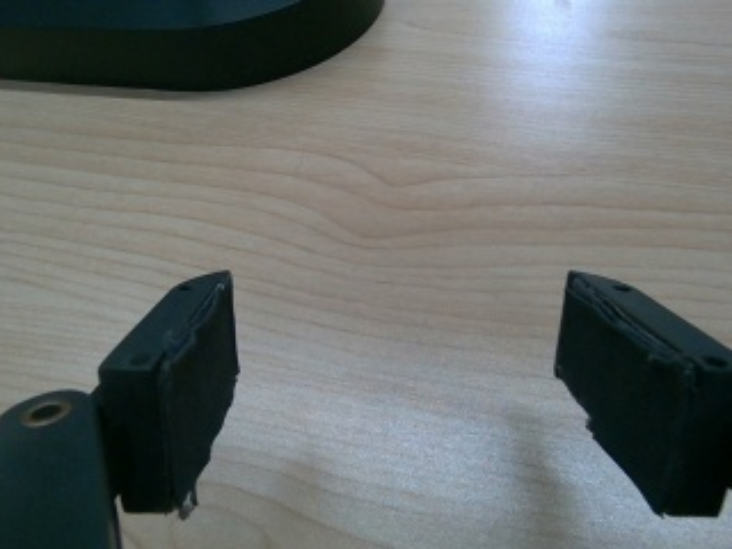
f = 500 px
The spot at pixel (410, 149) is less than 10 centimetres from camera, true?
No.
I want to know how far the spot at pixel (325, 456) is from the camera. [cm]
Approximately 13 centimetres.
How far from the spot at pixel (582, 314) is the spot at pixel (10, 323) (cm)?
About 17 centimetres apart.
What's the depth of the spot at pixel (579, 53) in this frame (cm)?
Depth: 21 centimetres.
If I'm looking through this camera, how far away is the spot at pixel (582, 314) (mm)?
90 millimetres from the camera.
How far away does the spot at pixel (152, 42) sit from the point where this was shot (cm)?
The camera is 21 centimetres from the spot at pixel (152, 42).
